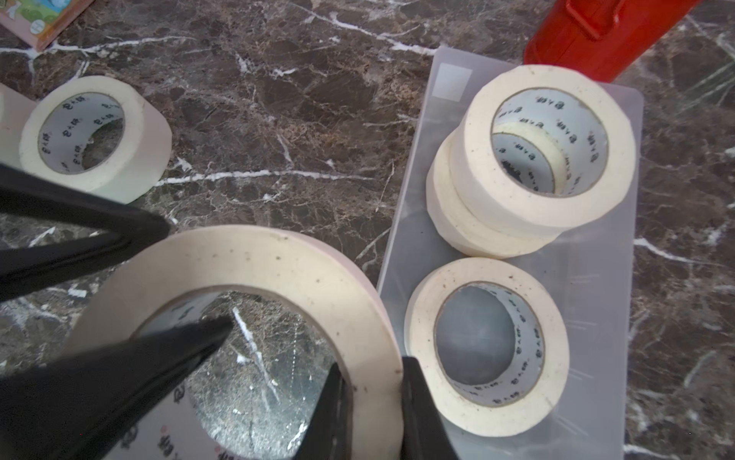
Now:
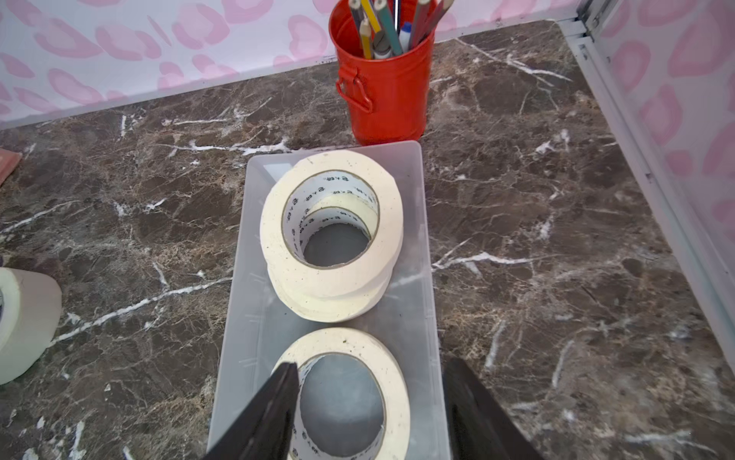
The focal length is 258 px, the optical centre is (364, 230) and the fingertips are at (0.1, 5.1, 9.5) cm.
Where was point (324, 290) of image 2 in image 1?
[537, 216]
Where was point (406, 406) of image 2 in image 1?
[567, 358]
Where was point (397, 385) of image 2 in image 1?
[560, 335]
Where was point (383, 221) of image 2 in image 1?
[612, 165]
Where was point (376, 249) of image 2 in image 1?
[603, 192]
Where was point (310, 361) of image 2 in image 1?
[467, 285]
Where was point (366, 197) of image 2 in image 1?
[563, 136]
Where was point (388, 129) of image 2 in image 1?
[589, 70]
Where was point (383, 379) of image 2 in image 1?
[546, 325]
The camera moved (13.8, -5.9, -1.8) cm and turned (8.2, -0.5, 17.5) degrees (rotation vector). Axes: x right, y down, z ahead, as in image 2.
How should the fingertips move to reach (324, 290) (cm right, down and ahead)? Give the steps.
Match in image 1: (537, 216)
Lens distortion: small
With the camera's turn undone = (537, 216) rotated by (-8.2, 0.5, -17.5) degrees = (532, 201)
Disparity in x = 532 − 324 = 208 px
Pixels from centre = 532 − 364 = 168 px
Depth = (focal length × move right − pixels from centre × move ahead) / disparity = (258 × 13.8 − 168 × (-1.8)) / 208 = (3560.4 − (-302.4)) / 208 = 3862.8 / 208 = 18.6 cm
Right of the camera ≈ -2.9 cm
Down from the camera ≈ 4.0 cm
Offset = (right, down, depth) − fingertips = (-2.9, 4.0, 18.6) − (0.1, 5.1, 9.5) = (-3.0, -1.1, 9.1) cm
Between the fingers? no
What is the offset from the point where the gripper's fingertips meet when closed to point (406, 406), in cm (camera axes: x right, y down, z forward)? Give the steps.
Match in image 1: (567, 358)
Lens distortion: small
With the camera's turn undone = (567, 358) rotated by (-8.2, 0.5, -17.5) degrees = (622, 333)
Disparity in x = 622 − 406 = 216 px
Pixels from centre = 622 − 364 = 258 px
Depth = (focal length × move right − pixels from centre × move ahead) / disparity = (258 × 13.8 − 258 × (-1.8)) / 216 = (3560.4 − (-464.4)) / 216 = 4024.8 / 216 = 18.6 cm
Right of the camera ≈ 3.1 cm
Down from the camera ≈ 11.8 cm
Offset = (right, down, depth) − fingertips = (3.1, 11.8, 18.6) − (0.1, 5.1, 9.5) = (3.0, 6.7, 9.1) cm
Between the fingers? no
